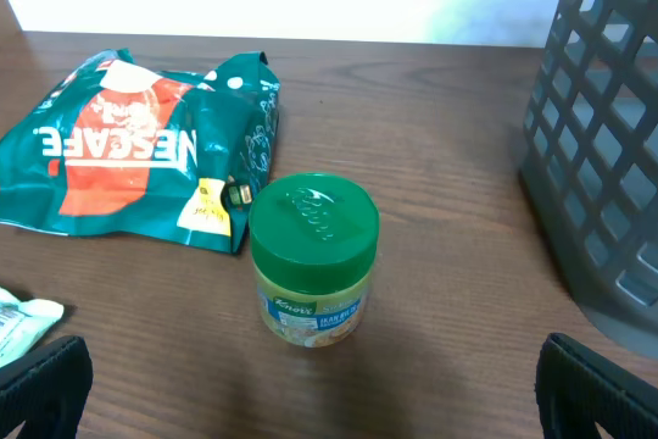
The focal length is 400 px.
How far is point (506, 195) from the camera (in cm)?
32.5
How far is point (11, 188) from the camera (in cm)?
29.9
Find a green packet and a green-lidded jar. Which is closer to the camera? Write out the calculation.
Green packet: pixel (134, 156), depth: about 29.1 cm
Green-lidded jar: pixel (313, 214), depth: about 19.9 cm
Depths: 19.9 < 29.1
Closer to the camera: green-lidded jar
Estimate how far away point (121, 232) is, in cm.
30.9
